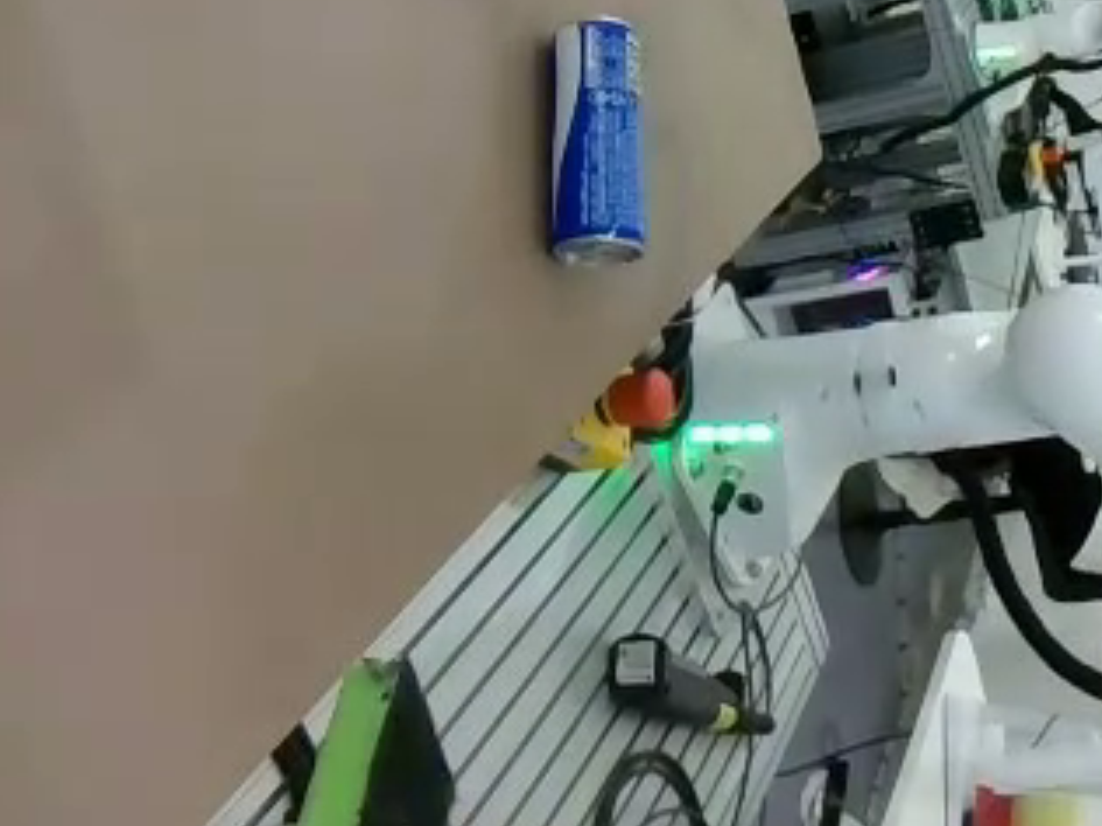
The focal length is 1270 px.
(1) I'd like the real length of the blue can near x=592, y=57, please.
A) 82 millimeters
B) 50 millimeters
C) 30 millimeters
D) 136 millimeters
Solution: D) 136 millimeters
